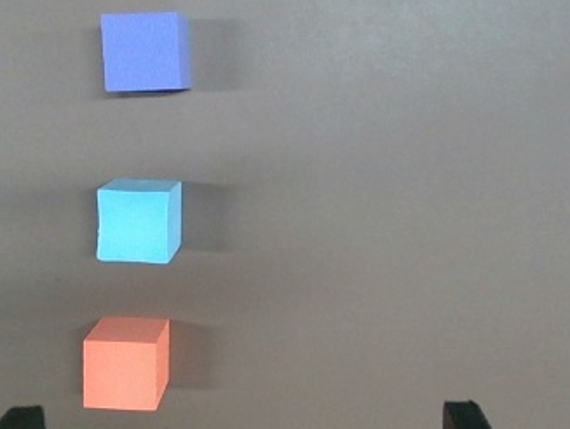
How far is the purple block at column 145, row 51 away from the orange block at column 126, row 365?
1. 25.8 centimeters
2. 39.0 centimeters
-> 1
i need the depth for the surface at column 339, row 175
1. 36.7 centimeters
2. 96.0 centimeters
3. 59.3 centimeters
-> 3
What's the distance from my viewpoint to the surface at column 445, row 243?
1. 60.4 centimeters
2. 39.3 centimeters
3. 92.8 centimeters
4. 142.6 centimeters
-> 1
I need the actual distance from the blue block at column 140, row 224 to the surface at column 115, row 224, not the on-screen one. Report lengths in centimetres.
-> 1.9 centimeters
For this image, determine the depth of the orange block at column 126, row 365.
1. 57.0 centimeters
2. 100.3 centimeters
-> 1
